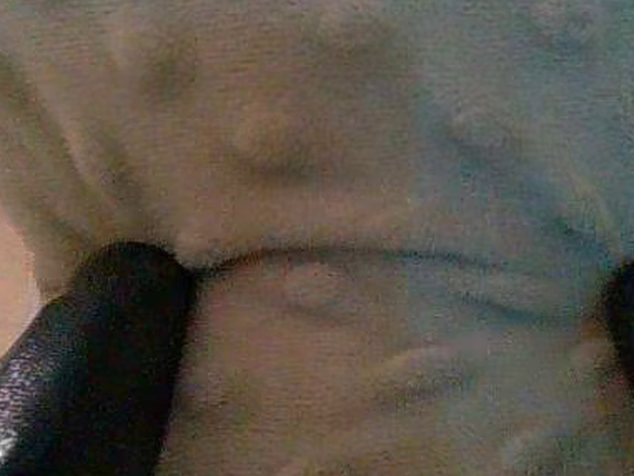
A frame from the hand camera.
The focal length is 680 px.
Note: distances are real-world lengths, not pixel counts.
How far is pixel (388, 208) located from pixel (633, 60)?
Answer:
3.6cm
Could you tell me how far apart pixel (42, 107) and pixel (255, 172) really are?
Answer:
2.8cm
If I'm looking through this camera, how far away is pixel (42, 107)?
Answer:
8.6cm
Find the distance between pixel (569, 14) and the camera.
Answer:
7.9cm
